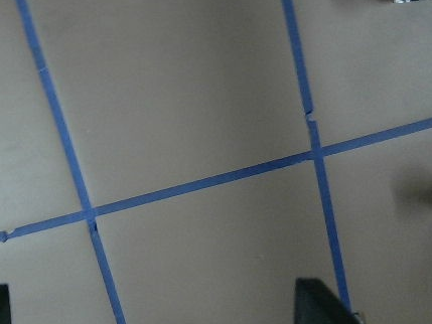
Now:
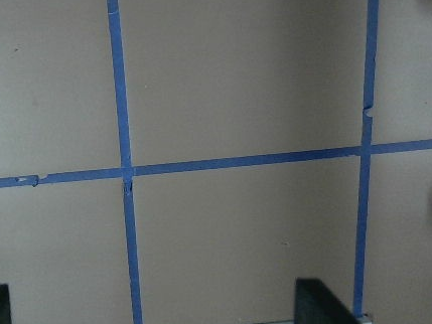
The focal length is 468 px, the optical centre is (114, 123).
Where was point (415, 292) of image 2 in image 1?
[401, 283]
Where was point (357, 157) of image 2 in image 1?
[311, 161]
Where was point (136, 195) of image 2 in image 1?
[102, 235]
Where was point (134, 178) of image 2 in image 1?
[97, 218]
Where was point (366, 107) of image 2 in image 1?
[307, 112]
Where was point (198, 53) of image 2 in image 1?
[131, 91]
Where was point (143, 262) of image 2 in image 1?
[122, 297]
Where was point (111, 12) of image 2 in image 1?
[40, 69]
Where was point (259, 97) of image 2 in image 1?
[198, 121]
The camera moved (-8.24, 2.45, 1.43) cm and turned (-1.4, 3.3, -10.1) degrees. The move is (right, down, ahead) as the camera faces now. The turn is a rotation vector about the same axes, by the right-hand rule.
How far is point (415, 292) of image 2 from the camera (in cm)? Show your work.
In image 1: (401, 283)
Lens distortion: small
With the camera's turn undone = (401, 283) rotated by (1.4, -3.3, 10.1) degrees = (333, 309)
Parallax in x = 333 − 415 = -82 px
Pixels from centre = 333 − 114 = 219 px
Depth = (focal length × move right − pixels from centre × move ahead) / parallax = (468 × (-8.24) − 219 × 1.43) / (-82) = (-3856.32 − 313.17) / (-82) = -4169.49 / (-82) = 50.8 cm
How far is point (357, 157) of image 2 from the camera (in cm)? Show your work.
In image 1: (311, 161)
Lens distortion: small
With the camera's turn undone = (311, 161) rotated by (1.4, -3.3, 10.1) degrees = (271, 180)
Parallax in x = 271 − 357 = -86 px
Pixels from centre = 271 − 114 = 157 px
Depth = (focal length × move right − pixels from centre × move ahead) / parallax = (468 × (-8.24) − 157 × 1.43) / (-86) = (-3856.32 − 224.51) / (-86) = -4080.83 / (-86) = 47.5 cm
